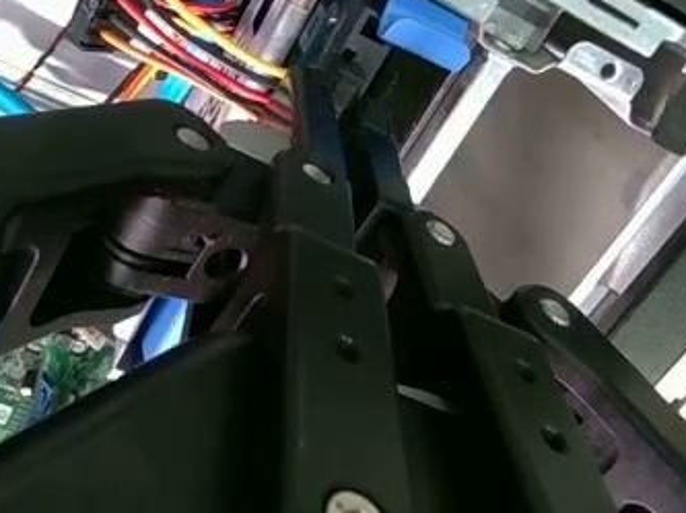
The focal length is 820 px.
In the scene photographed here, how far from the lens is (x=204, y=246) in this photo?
4.42 inches

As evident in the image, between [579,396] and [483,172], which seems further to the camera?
[483,172]

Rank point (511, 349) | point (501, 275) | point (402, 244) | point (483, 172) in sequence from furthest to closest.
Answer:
1. point (483, 172)
2. point (501, 275)
3. point (402, 244)
4. point (511, 349)

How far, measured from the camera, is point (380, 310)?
0.095 meters

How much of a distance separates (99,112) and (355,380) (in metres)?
0.051

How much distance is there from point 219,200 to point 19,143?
0.029 metres

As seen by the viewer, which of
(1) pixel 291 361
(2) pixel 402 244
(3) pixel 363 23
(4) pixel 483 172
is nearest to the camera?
(1) pixel 291 361

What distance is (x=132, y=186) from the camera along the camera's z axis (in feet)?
0.328

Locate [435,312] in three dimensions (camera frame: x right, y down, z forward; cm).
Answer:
(1.2, 0.7, 10.9)

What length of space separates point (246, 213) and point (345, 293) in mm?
25

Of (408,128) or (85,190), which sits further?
(408,128)

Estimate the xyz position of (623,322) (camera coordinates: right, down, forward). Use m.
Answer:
(0.057, 0.013, 0.173)

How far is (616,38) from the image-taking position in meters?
0.144

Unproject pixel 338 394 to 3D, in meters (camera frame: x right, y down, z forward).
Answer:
(-0.001, 0.013, 0.078)

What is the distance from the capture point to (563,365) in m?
0.115

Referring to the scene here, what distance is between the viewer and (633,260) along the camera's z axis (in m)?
0.173

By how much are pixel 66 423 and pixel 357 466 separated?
25 mm

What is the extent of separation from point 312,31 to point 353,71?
0.037 feet

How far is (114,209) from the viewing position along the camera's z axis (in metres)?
0.101

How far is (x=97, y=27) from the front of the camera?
0.146 m

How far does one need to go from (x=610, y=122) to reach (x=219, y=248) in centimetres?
13.3

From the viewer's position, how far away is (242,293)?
0.102 metres

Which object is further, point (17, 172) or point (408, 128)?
point (408, 128)
